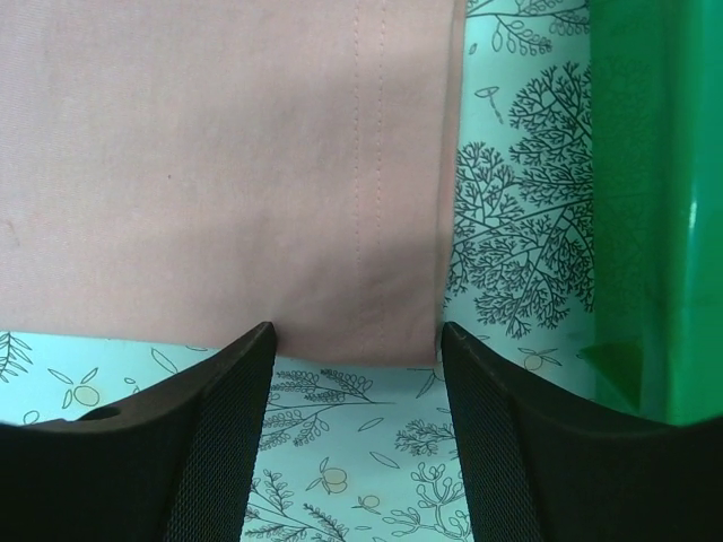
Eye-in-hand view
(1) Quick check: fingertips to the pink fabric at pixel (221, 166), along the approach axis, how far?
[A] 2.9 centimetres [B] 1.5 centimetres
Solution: A
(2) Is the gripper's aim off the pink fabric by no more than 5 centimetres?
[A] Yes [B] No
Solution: B
